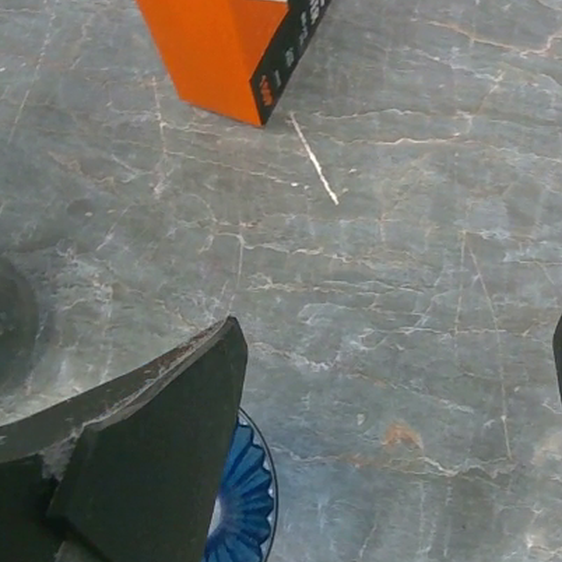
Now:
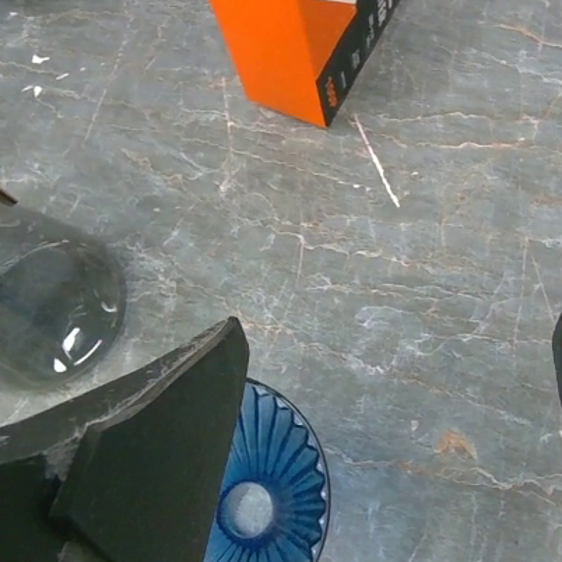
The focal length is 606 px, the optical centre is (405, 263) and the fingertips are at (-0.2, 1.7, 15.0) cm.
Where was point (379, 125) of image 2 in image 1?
[315, 123]
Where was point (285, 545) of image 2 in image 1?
[235, 545]
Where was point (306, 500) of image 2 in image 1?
[254, 499]
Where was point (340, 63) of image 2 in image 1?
[273, 62]
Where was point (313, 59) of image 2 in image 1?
[246, 57]
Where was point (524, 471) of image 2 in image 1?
[469, 457]
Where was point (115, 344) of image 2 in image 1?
[48, 354]
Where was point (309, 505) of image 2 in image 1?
[257, 503]
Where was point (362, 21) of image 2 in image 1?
[295, 19]
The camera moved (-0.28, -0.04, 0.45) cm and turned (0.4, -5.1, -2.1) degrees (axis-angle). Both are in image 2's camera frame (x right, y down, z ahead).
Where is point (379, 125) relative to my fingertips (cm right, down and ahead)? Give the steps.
In image 1: (315, 123)
Lens distortion: small
Corrected for the turn = (315, 123) rotated by (-0.4, 5.1, 2.1) degrees = (375, 126)
Parallax in x = 375 - 379 = -4 px, too small to triangulate
Depth by eye ≈ 36.8 cm
Right of the camera = (x - centre x) × depth / focal length = (379 - 405) × 36.8 / 606 = -1.6 cm
Down from the camera = (y - centre y) × depth / focal length = (125 - 263) × 36.8 / 606 = -8.4 cm
Offset = (right, down, depth) - fingertips = (-1.6, -8.4, 36.8) - (-0.2, 1.7, 15.0) = (-1.4, -10.1, 21.8) cm
Between the fingers? no
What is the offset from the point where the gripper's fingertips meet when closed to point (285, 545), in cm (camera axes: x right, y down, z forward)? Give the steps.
In image 1: (235, 545)
Lens distortion: small
Corrected for the turn = (235, 545) rotated by (-0.4, 5.1, 2.1) degrees = (281, 539)
Parallax in y = 539 - 545 = -6 px, too small to triangulate
Depth by eye ≈ 24.5 cm
Right of the camera = (x - centre x) × depth / focal length = (285 - 405) × 24.5 / 606 = -4.9 cm
Down from the camera = (y - centre y) × depth / focal length = (545 - 263) × 24.5 / 606 = 11.4 cm
Offset = (right, down, depth) - fingertips = (-4.9, 11.4, 24.5) - (-0.2, 1.7, 15.0) = (-4.7, 9.7, 9.5) cm
Between the fingers? no
